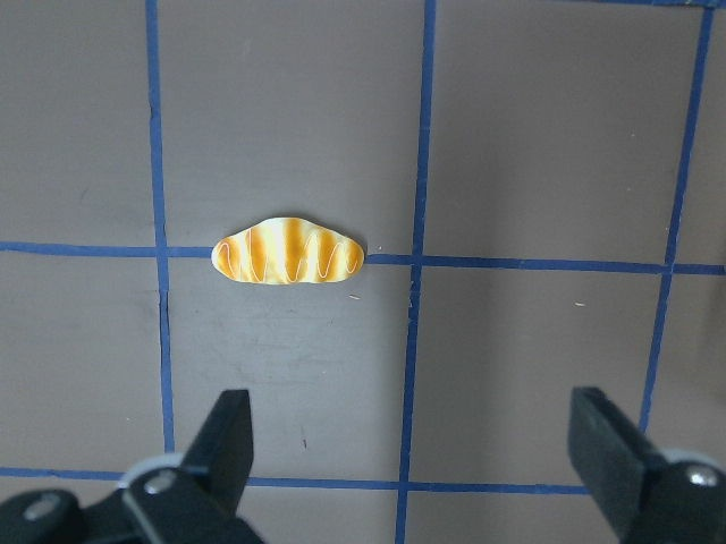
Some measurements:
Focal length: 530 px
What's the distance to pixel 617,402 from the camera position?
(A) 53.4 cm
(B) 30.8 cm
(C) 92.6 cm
(A)
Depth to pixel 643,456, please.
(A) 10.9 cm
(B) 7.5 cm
(A)
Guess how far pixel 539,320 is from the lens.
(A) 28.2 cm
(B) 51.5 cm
(B)
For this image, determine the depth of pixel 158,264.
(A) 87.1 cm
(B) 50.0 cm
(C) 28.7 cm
(B)
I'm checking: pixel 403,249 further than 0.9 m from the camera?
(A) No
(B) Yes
(A)
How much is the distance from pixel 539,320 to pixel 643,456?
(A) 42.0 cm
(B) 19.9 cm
(A)
